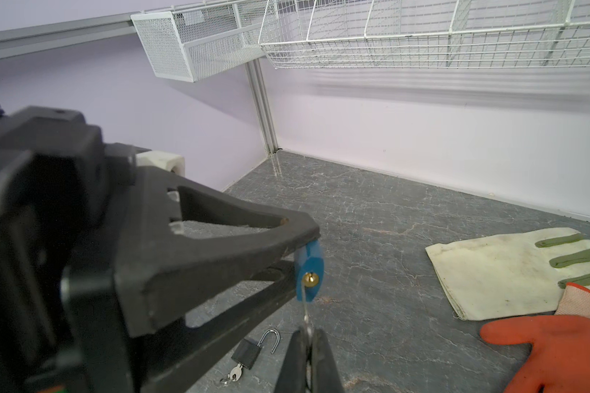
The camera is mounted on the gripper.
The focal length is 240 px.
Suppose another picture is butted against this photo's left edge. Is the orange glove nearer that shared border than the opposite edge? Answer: No.
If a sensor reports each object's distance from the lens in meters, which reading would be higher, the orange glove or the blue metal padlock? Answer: The orange glove.
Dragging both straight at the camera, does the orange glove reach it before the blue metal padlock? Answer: No.
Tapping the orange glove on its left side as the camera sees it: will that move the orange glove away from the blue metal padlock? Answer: Yes.
